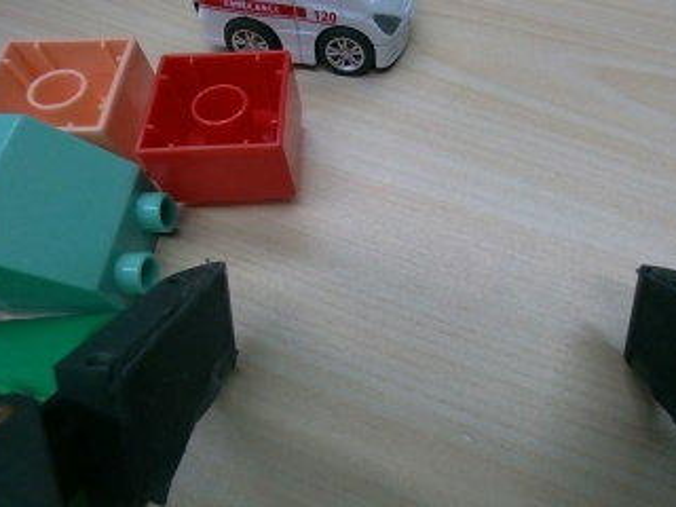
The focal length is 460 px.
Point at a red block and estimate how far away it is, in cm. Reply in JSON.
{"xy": [218, 148], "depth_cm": 9.7}
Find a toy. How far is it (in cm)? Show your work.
Location: (349, 34)
Edge pixels: (208, 38), (406, 38)
Size in pixels = 406 - 208 = 198 px
True size: about 6.0 cm
Depth = focal length * true size / size in pixels = 460 * 6.0 / 198 = 13.9 cm
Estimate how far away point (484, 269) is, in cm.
11.0
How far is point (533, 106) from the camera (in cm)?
13.6
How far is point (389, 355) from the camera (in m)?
0.100
